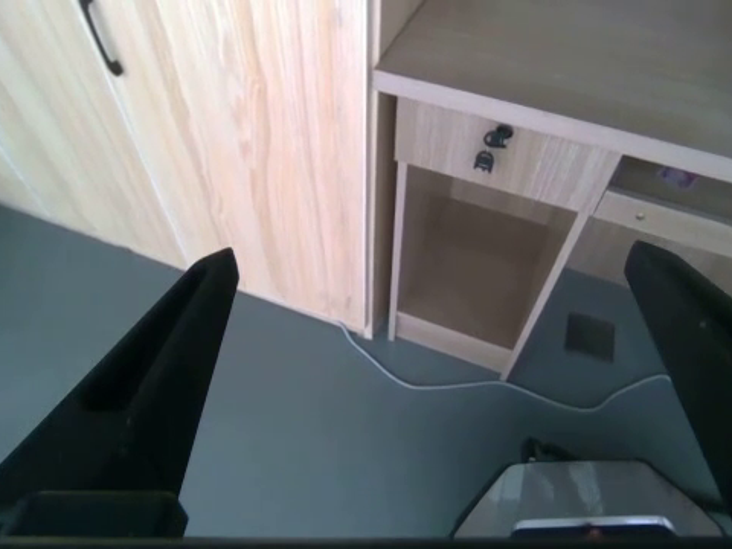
Please tell me the depth of pixel column 508, row 410 as seen from the camera. Roughly is fine. Use a full sentence.
From the viewpoint of this photo, pixel column 508, row 410 is 1101 millimetres away.
Can you tell me whether pixel column 86, row 287 or pixel column 616, row 432 is closer to the camera? Use a full sentence.
When pixel column 86, row 287 and pixel column 616, row 432 are compared by distance to the camera, the closer is pixel column 616, row 432.
Tell me whether pixel column 452, row 136 is closer to the camera than pixel column 467, row 311. True or false?
True
How far away from the viewer does pixel column 246, row 453 sit? Roughly is fine. Use a full sentence.
The camera is separated from pixel column 246, row 453 by 1044 millimetres.
Find the depth of pixel column 662, row 433. Roughly is fine. Use a full sentence.
The camera sees pixel column 662, row 433 at a depth of 1063 millimetres.
Work out how far pixel column 508, row 410 is from pixel column 452, row 136. Roughly is fine. Use a full sentence.
The distance from pixel column 508, row 410 to pixel column 452, row 136 is 685 millimetres.
